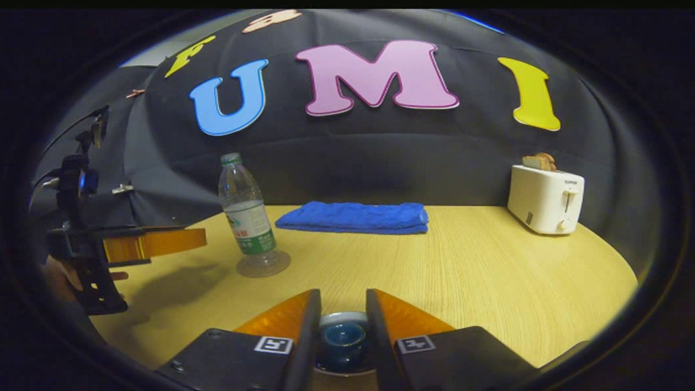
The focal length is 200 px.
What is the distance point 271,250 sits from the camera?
11.84 inches

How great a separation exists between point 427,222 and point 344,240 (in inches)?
7.21

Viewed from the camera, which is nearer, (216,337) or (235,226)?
(216,337)

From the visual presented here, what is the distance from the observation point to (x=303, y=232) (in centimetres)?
44.3

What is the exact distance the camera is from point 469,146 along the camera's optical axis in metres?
0.430

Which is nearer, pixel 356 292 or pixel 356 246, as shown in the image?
pixel 356 292

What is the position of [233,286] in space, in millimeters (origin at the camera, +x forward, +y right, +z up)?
(242, -180, -154)

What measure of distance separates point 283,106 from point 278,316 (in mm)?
541

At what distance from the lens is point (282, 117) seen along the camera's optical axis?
0.489 metres

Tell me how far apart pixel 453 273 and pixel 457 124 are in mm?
396

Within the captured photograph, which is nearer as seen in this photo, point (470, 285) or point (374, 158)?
point (470, 285)

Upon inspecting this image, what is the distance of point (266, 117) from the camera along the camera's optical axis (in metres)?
0.492

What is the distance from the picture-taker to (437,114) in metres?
0.410

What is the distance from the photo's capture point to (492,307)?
0.493ft

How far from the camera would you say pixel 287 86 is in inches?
17.17

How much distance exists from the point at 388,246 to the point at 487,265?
0.617ft

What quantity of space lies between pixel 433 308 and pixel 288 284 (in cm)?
20.3

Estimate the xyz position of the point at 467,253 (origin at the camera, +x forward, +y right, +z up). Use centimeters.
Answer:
(28.4, 21.0, -10.4)

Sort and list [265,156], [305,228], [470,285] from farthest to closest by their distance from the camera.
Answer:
[265,156]
[305,228]
[470,285]

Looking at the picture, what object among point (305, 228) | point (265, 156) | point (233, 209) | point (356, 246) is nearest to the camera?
point (233, 209)

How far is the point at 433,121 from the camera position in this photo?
0.422 metres

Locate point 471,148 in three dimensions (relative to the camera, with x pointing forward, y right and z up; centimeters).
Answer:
(43.2, 32.4, 15.6)

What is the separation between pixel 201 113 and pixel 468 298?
879 millimetres
